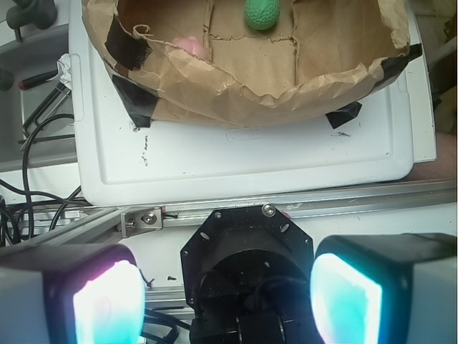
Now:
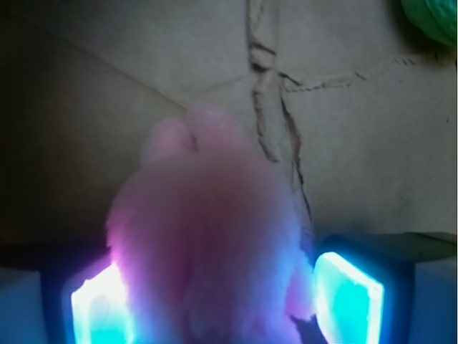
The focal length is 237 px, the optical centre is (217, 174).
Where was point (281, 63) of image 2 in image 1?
[211, 36]
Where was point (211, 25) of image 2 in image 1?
[194, 25]
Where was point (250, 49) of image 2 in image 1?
[203, 32]
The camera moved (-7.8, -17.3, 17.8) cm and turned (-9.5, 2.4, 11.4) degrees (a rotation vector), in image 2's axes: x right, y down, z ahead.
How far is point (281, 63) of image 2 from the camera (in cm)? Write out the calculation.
In image 1: (211, 36)
Lens distortion: small
With the camera's turn undone = (211, 36) rotated by (9.5, -2.4, -11.4) degrees = (165, -18)
Shift in x = 165 − 281 = -116 px
Pixels from centre = 165 − 217 = -52 px
Depth = (focal length × move right − pixels from centre × move ahead) ÷ shift = (237 × (-7.8) − (-52) × 17.8) ÷ (-116) = (-1848.6 − (-925.6)) ÷ (-116) = -923 ÷ (-116) = 8.0 cm
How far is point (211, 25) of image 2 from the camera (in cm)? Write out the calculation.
In image 1: (194, 25)
Lens distortion: too large to triangulate
Depth by eye ≈ 7.4 cm
